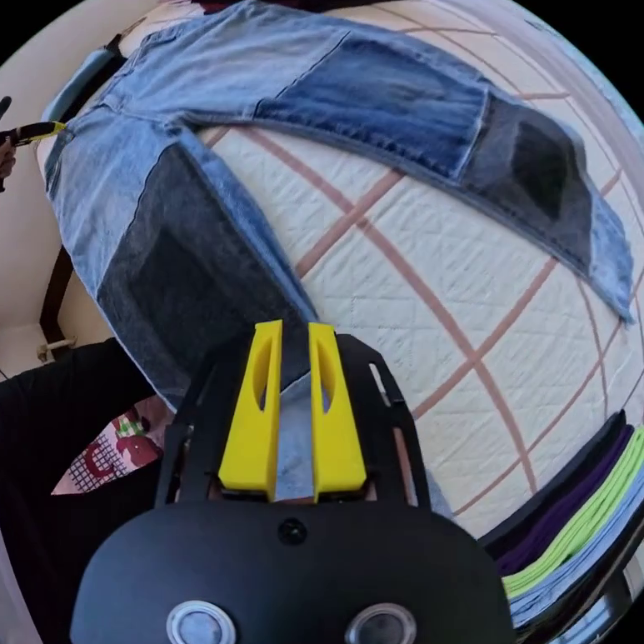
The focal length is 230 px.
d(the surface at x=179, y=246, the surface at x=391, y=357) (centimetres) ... 28.4
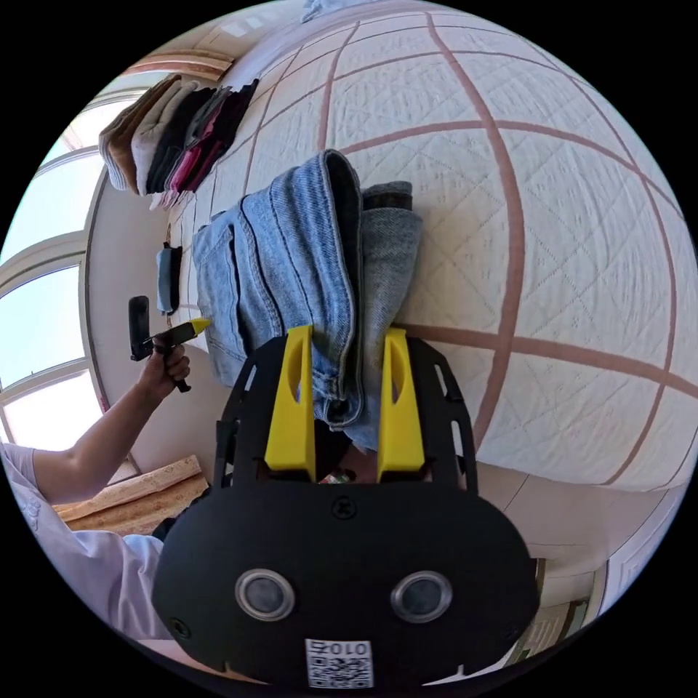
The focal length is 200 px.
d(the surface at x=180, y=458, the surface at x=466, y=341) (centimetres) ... 193.7
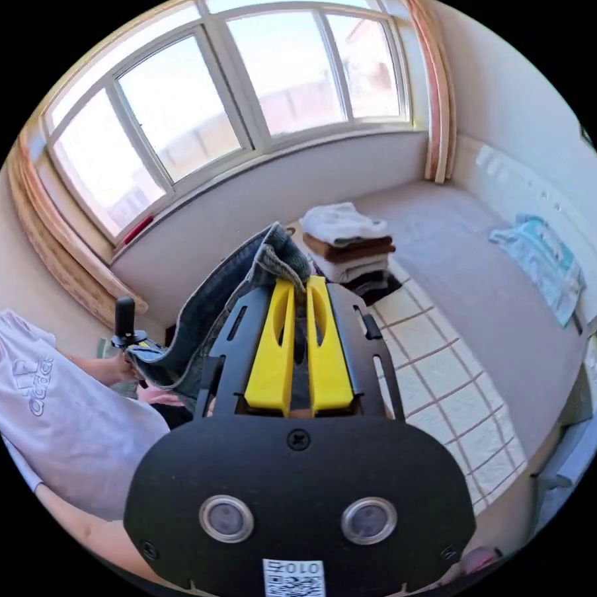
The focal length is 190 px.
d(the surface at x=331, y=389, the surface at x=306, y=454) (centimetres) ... 2.6
